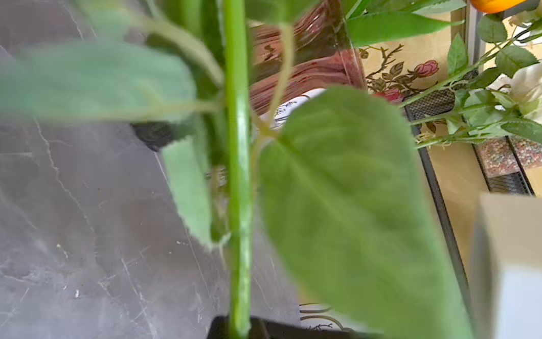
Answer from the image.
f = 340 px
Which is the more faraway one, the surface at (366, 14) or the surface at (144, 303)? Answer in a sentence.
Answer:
The surface at (144, 303) lies farther out.
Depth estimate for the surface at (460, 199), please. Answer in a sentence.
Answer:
That's 69.4 centimeters.
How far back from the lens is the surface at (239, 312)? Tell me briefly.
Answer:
8.4 centimeters.
